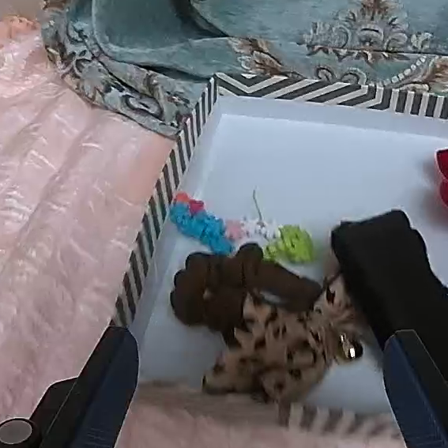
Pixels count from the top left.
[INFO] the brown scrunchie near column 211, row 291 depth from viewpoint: 23.7 centimeters
